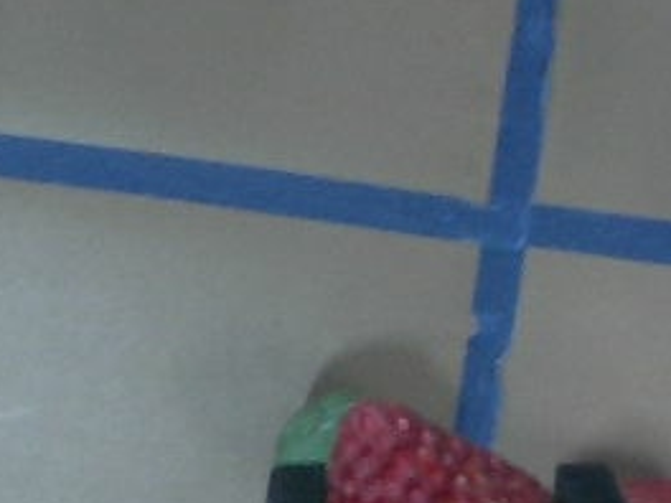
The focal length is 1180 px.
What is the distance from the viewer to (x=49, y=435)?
0.886 feet

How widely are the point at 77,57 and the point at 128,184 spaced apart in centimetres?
2.9

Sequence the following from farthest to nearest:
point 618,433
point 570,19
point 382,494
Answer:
point 618,433, point 570,19, point 382,494

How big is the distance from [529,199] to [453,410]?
0.050m

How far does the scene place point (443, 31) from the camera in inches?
9.57

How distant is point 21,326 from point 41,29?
66 millimetres

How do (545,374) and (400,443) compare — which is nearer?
(400,443)

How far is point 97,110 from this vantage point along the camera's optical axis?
9.88 inches

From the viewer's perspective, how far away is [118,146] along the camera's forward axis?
9.95 inches

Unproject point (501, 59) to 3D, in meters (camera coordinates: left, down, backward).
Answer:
(-0.035, -0.040, -0.244)

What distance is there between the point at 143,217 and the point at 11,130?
0.111 ft

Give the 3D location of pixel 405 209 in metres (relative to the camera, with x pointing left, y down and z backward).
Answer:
(-0.015, -0.009, -0.253)

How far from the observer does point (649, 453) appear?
0.867 feet

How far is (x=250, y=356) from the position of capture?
10.35 inches

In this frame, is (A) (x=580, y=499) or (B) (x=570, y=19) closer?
(A) (x=580, y=499)

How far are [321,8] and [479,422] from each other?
9.7cm

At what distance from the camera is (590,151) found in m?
0.248

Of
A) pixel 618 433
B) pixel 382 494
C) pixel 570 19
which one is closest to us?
pixel 382 494

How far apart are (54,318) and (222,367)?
3.8 centimetres

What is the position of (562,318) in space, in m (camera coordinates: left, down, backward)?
(-0.049, 0.014, -0.258)

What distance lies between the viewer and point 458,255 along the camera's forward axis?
25.5cm

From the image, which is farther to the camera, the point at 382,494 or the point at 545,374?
the point at 545,374

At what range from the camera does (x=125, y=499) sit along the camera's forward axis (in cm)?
27.3
